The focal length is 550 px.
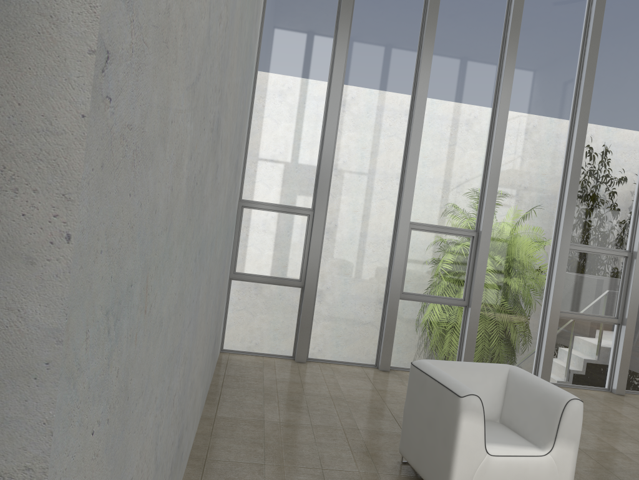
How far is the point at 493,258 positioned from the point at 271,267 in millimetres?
2452

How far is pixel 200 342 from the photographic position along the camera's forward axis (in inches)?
124

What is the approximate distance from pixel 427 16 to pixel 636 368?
4621 mm

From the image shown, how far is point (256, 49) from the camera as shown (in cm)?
554

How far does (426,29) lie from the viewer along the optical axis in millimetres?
5818

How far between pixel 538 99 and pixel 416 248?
213 cm

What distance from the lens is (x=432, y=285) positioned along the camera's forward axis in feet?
20.0

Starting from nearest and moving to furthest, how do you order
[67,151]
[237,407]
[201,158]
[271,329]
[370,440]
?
[67,151]
[201,158]
[370,440]
[237,407]
[271,329]

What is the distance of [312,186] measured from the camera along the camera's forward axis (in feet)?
19.3

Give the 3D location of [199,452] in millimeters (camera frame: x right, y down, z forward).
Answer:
(-747, 1317, 3440)

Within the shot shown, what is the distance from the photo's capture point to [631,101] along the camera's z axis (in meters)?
6.22

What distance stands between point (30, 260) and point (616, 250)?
669 cm

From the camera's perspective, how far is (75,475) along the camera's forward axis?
36.1 inches

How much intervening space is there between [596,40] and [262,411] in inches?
205

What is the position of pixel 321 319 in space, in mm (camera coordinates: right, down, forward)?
(24, 853, 5978)

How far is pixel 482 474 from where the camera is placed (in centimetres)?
303

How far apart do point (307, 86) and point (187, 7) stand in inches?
179

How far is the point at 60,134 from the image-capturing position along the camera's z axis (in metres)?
0.75

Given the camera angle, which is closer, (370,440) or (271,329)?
(370,440)

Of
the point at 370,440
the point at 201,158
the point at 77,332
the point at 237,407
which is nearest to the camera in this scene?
the point at 77,332

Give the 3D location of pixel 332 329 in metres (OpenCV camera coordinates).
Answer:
(0.15, 0.97, 5.99)

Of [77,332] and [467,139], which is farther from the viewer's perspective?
[467,139]
